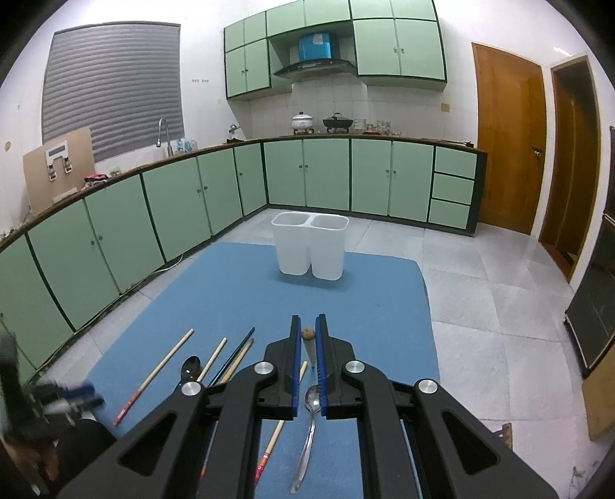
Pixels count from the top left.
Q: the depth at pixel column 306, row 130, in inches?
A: 85.9 inches
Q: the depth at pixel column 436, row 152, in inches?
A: 61.4 inches
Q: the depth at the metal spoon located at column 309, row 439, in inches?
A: 8.8 inches
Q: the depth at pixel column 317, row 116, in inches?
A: 90.8 inches
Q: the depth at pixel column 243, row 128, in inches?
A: 101.4 inches
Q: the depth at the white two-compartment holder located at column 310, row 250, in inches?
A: 18.9 inches
